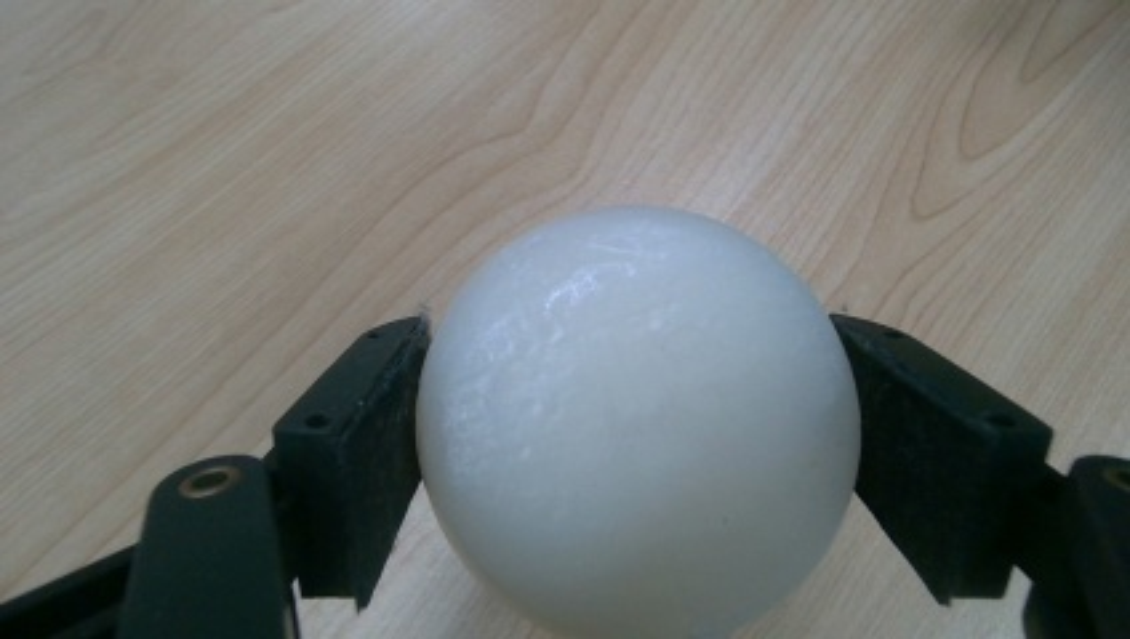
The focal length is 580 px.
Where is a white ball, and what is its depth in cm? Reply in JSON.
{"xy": [638, 435], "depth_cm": 7.2}
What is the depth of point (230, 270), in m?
0.179
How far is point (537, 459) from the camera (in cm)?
7.3
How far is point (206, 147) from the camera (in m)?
0.195
